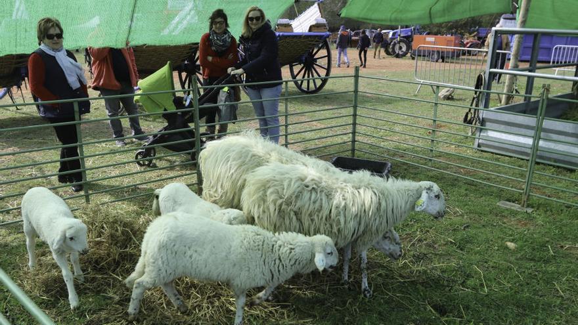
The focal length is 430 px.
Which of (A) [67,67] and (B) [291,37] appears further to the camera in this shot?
(B) [291,37]

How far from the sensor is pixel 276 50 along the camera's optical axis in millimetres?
5363

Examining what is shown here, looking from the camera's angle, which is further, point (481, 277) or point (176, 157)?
point (176, 157)

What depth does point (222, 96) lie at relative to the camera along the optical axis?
5770 mm

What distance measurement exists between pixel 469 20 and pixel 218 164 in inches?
1511

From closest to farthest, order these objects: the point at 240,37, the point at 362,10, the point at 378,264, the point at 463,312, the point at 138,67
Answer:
the point at 463,312 < the point at 378,264 < the point at 240,37 < the point at 362,10 < the point at 138,67

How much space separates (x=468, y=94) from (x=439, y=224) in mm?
9314

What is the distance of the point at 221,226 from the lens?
286cm

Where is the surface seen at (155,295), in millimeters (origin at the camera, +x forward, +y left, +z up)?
(3121, 970, -968)

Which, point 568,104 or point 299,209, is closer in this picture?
point 299,209

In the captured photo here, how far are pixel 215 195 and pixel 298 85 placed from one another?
27.9ft

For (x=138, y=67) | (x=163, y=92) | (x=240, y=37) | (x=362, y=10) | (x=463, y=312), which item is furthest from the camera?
(x=138, y=67)

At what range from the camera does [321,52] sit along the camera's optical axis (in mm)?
21797

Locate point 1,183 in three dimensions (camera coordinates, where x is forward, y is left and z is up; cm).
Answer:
(383, 257, -19)

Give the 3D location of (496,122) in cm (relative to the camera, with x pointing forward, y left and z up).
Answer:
(668, -323, 62)

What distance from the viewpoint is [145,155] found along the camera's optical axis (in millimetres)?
5848

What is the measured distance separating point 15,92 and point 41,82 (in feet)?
30.7

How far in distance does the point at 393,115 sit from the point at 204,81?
14.8 feet

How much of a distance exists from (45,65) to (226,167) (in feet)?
7.83

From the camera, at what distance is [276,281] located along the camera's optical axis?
2.85 meters

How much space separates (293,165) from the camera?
359 centimetres

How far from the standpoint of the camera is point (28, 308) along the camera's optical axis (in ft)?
4.14

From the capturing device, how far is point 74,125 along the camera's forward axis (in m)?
5.23
